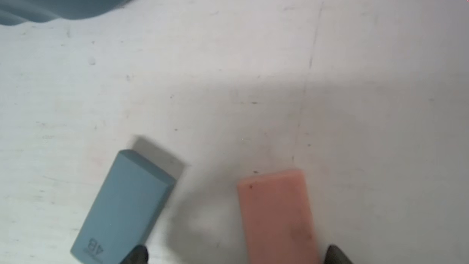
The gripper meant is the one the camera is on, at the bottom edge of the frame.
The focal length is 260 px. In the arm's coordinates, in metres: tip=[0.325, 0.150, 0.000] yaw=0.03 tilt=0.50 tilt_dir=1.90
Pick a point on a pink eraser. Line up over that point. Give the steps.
Pink eraser: pixel (271, 195)
Where the gripper would land: (231, 261)
Gap right in the image ≈ 0.015 m
Gap up in the image ≈ 0.025 m
Image right, in the arm's axes = (cos(yaw), sin(yaw)) = (cos(0.03), sin(0.03)) = (1.000, 0.030)
Image up, in the arm's axes = (-sin(yaw), cos(yaw)) = (-0.030, 1.000)
Move = gap right × image right + gap up × image up = 0.015 × (1.000, 0.030) + 0.025 × (-0.030, 1.000) = (0.014, 0.025) m
Target = tip + move = (0.325, 0.150) + (0.014, 0.025) = (0.339, 0.175) m
Distance to move = √(0.014² + 0.025²) = 0.029 m
Lined up already (within 0.02 m)? 0.029 ≥ 0.02, so no
